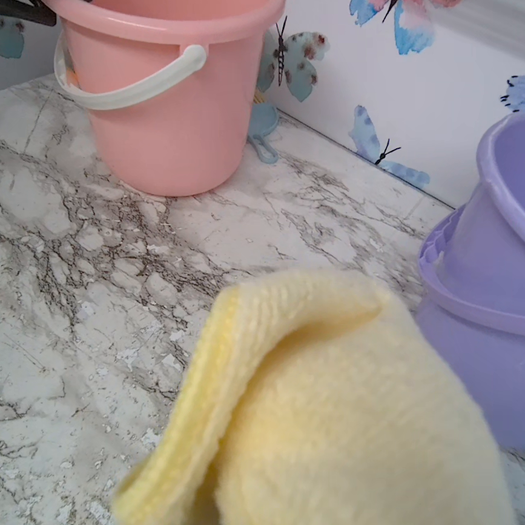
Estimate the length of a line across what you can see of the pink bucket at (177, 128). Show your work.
Real span: about 17.0 cm
Edges: (61, 33), (254, 88)
Span in pixels = sqrt((254 - 61)^2 + (88 - 33)^2) = 201 px
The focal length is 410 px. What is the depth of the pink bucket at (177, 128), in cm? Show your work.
Distance from the camera = focal length * real span / span in pixels = 410 * 17.0 / 201 = 34.7 cm
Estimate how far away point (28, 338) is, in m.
0.332
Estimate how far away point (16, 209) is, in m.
0.417
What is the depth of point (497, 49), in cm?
43.9
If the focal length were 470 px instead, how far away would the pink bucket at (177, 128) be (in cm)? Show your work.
Distance from the camera = focal length * real span / span in pixels = 470 * 17.0 / 201 = 39.8 cm
